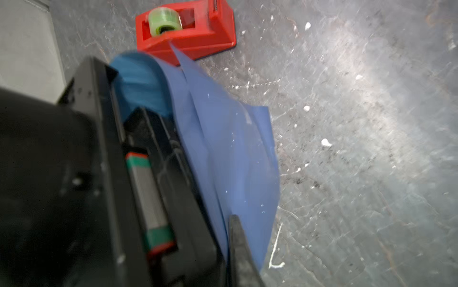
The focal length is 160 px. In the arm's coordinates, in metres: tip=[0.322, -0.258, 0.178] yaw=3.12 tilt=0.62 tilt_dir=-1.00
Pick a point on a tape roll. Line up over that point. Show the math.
Tape roll: pixel (164, 21)
Spot straight below the gripper: (268, 175)
Gap right in the picture ≈ -0.132 m
Gap up in the picture ≈ 0.211 m
Picture right, in the arm's axes = (cos(yaw), sin(yaw)) = (cos(3.12), sin(3.12)) = (-1.000, 0.022)
Picture up, in the arm's axes = (-sin(yaw), cos(yaw)) = (-0.022, -1.000)
Move = gap right × picture right + gap up × picture up = -0.132 × (-1.000, 0.022) + 0.211 × (-0.022, -1.000) = (0.127, -0.214) m
New position = tip + move = (0.322, -0.258) + (0.127, -0.214) = (0.449, -0.472) m
Distance to move = √(0.127² + (-0.214)²) = 0.249 m
Already lined up (within 0.02 m)? 0.249 ≥ 0.02, so no
